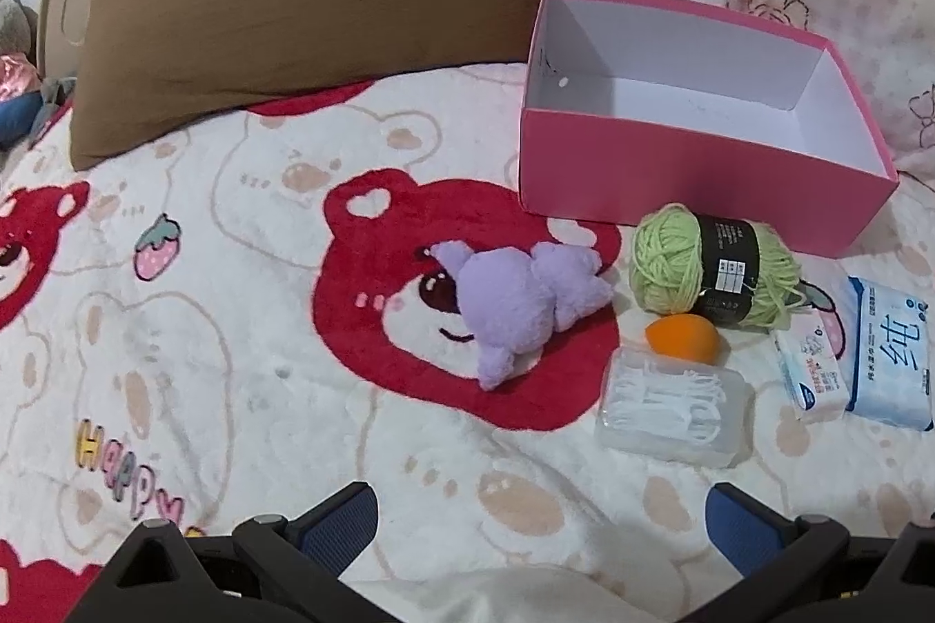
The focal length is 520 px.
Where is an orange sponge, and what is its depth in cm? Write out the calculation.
Pixel: (685, 335)
Edges: (647, 328), (720, 343)
Apparent size = √((720 − 647)² + (343 − 328)²) = 75 px
True size ≈ 5.3 cm
Depth = focal length × true size ÷ apparent size = 520 × 5.3 ÷ 75 = 36.7 cm
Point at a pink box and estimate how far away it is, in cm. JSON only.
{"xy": [654, 101], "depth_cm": 46.3}
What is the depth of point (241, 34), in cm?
36.3
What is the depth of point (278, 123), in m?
0.438
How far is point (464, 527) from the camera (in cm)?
30.6
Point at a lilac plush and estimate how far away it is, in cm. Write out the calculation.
Pixel: (516, 297)
Edges: (463, 317), (600, 265)
Apparent size = √((600 − 463)² + (317 − 265)²) = 147 px
True size ≈ 10.4 cm
Depth = focal length × true size ÷ apparent size = 520 × 10.4 ÷ 147 = 36.8 cm
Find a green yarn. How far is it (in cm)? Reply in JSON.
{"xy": [666, 263], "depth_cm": 32.9}
